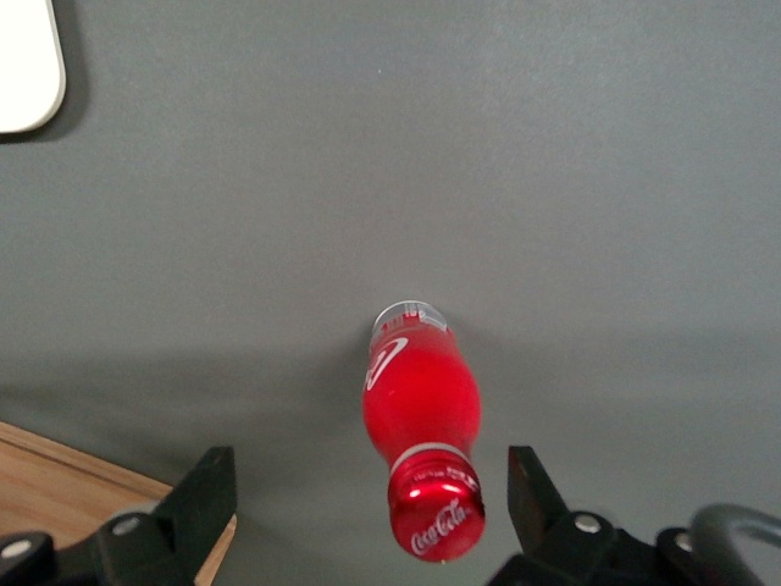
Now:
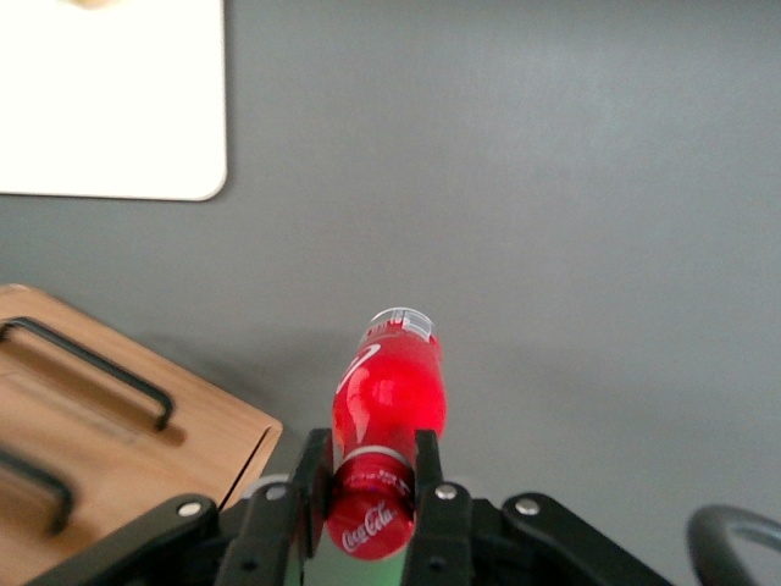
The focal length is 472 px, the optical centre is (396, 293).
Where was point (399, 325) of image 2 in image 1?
moved
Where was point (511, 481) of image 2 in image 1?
hidden
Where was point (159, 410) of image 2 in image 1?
out of view
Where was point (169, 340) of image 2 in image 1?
[16, 394]
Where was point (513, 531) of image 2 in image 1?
on the gripper
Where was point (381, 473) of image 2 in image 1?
moved
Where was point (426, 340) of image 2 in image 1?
moved
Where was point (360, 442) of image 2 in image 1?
moved
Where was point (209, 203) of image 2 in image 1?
[44, 140]
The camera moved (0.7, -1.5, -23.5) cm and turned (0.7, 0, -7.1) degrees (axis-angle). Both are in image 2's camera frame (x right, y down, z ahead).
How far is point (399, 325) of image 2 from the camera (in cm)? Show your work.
In image 1: it moved, so can't triangulate
Depth by eye ≈ 25.5 cm
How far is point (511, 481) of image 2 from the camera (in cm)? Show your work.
In image 1: hidden, so can't triangulate
Depth by eye ≈ 57.4 cm
